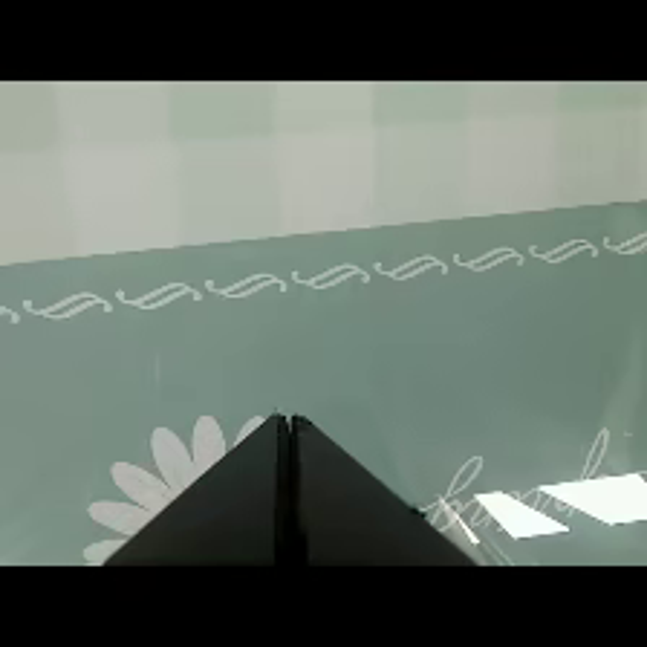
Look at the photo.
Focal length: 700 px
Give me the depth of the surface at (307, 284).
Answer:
Around 286 millimeters
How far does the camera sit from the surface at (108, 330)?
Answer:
Around 274 millimeters
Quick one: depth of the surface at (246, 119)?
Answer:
Around 264 millimeters
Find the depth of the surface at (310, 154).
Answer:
Around 273 millimeters
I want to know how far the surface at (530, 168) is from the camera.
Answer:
Around 292 millimeters
